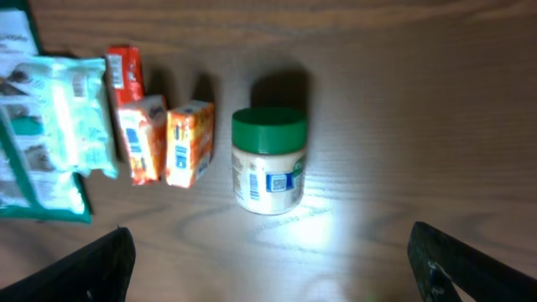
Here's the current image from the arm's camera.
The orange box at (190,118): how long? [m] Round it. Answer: 0.08 m.
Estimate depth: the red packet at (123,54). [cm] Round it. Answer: 27 cm.
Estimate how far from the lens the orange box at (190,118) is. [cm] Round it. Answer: 24 cm.
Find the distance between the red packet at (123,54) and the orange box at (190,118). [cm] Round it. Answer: 11 cm.
